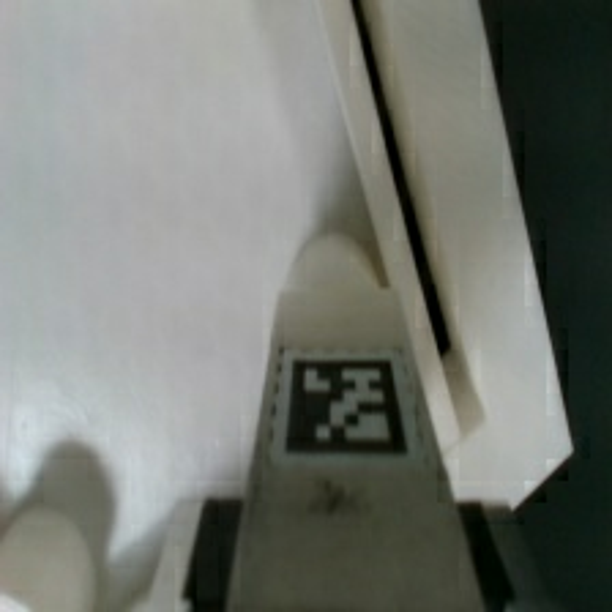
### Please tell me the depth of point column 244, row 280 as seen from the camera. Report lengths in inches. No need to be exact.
5 in.

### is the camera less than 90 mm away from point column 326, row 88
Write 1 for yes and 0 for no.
0

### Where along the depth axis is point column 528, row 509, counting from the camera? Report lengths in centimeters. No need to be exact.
15 cm.

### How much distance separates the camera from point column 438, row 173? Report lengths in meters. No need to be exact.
0.10 m.

